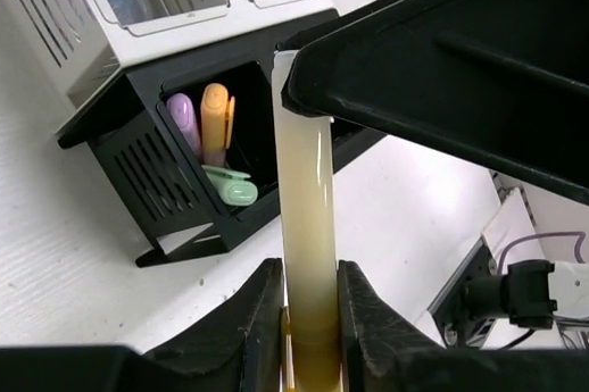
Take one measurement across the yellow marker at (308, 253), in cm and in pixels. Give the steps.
True size ~ 1.4 cm
Edges: (284, 255), (334, 251)
Size in pixels = sqrt((334 - 284)**2 + (255 - 251)**2) = 50 px
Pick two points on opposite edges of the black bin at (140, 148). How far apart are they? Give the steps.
True size ~ 10.9 cm
Edges: (189, 52), (245, 239)
Size in pixels = sqrt((245 - 189)**2 + (239 - 52)**2) = 195 px
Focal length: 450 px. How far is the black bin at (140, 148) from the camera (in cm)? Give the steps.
Distance from the camera = focal length * true size / size in pixels = 450 * 10.9 / 195 = 25.2 cm
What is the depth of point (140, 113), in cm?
25.9
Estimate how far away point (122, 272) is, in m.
0.33
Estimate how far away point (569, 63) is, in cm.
10.4
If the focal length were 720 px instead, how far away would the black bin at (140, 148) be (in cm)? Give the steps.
Distance from the camera = focal length * true size / size in pixels = 720 * 10.9 / 195 = 40.2 cm
